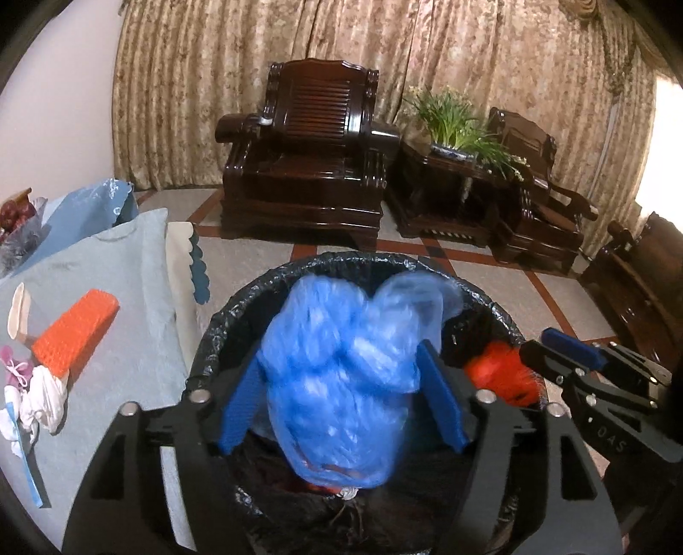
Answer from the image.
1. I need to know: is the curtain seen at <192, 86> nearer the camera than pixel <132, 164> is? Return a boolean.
true
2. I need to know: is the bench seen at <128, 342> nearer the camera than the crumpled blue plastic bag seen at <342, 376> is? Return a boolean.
false
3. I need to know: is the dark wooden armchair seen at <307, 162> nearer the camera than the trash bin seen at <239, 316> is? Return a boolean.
false
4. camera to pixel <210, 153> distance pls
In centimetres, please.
roughly 170.1 centimetres
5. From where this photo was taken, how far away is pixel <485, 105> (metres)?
roughly 1.440 metres
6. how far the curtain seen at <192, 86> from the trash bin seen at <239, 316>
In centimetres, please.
roughly 213.0 centimetres
